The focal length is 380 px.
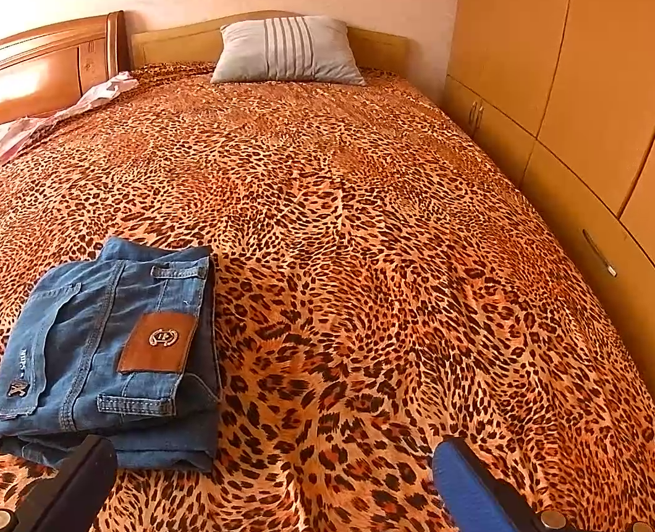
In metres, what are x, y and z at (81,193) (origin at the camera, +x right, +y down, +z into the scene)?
(-0.393, -0.135, 0.519)

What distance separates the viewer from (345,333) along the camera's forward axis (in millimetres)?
366

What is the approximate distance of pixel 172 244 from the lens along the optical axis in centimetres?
44.1

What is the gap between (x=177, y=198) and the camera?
0.520 m

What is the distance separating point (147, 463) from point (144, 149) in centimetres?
60.8

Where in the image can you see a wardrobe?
(603,120)

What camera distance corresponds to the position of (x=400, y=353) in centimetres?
35.8

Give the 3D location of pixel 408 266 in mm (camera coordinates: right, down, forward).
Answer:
(100, -1, 460)

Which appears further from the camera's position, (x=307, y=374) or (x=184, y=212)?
(x=184, y=212)

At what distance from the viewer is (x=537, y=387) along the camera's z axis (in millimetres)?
348

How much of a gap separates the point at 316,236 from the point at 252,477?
0.998ft

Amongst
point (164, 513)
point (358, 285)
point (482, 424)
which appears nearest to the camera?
point (164, 513)

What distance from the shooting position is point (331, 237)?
0.480 metres

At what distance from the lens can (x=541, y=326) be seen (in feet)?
1.377

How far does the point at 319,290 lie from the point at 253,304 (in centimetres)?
7.3

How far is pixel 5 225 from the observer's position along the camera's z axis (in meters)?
0.439

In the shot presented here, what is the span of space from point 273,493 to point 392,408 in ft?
0.418

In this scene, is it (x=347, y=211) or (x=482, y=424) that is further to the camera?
(x=347, y=211)
